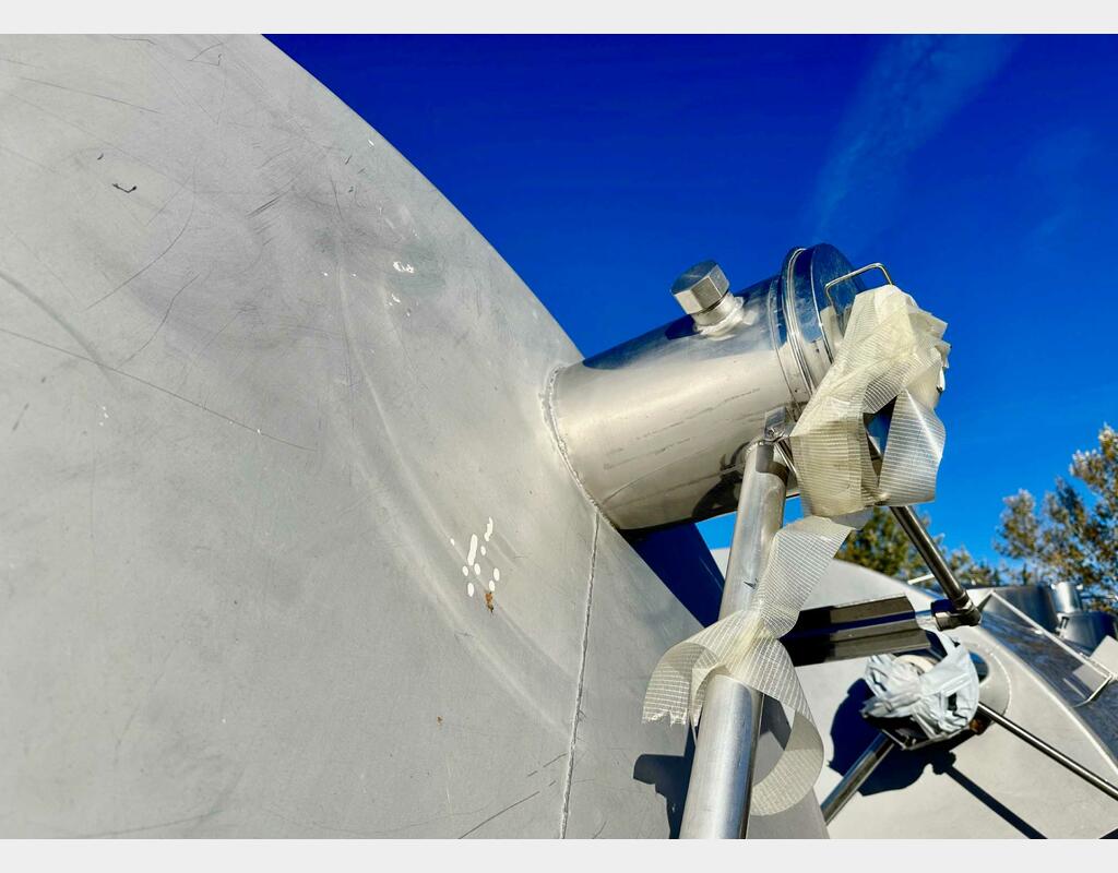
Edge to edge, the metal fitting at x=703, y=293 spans 5.2 cm.
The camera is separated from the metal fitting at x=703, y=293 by 114.3 cm.
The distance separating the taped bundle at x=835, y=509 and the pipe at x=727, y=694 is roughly 21.4 cm.
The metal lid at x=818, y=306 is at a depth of 111.9 cm.
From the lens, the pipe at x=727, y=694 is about 89.7 cm away.
